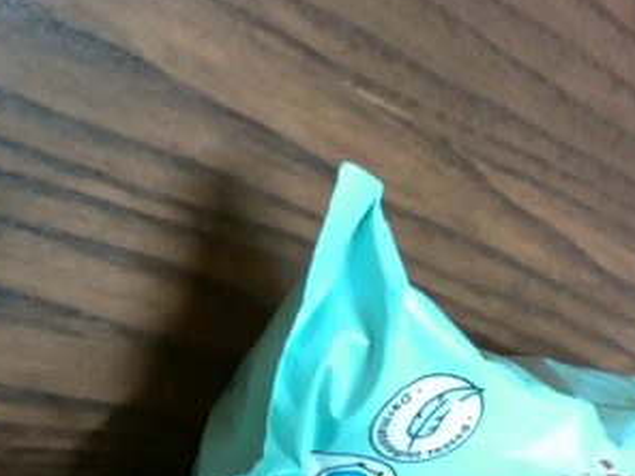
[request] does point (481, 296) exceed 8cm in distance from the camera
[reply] yes
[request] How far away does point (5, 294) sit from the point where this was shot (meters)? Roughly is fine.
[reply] It's roughly 0.08m from the lens.
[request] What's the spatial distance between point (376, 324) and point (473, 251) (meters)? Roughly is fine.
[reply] approx 0.05m
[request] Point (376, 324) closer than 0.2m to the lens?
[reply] yes
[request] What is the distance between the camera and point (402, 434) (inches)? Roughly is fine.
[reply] Maybe 4in.
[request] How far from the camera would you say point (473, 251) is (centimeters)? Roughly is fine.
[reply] Close to 13cm.
